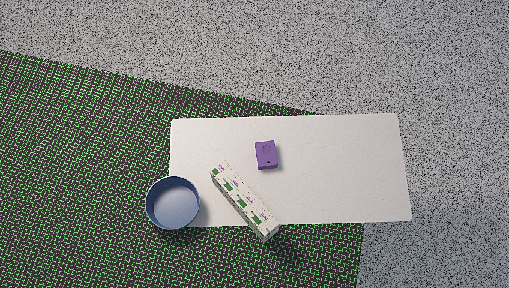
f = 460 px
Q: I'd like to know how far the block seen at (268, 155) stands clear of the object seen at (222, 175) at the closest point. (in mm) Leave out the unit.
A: 66
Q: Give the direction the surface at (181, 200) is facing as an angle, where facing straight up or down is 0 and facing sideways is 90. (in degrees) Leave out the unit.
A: 0
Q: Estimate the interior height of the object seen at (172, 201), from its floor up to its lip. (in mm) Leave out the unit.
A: 52
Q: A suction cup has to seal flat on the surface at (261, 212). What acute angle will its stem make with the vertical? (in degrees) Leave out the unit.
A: 0
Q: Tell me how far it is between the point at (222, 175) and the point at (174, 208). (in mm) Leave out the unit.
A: 174
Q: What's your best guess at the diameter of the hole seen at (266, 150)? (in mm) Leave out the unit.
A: 25
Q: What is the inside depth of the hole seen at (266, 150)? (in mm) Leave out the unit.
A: 4
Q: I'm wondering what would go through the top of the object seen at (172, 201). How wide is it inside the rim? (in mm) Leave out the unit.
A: 130
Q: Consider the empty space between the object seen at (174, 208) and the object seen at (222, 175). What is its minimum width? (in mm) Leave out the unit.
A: 45
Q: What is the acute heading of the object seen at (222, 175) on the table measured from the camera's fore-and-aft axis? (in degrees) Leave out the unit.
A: 40
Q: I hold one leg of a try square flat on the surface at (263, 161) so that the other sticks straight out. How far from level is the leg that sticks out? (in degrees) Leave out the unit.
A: 90
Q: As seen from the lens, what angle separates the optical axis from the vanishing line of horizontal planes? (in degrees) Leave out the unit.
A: 70
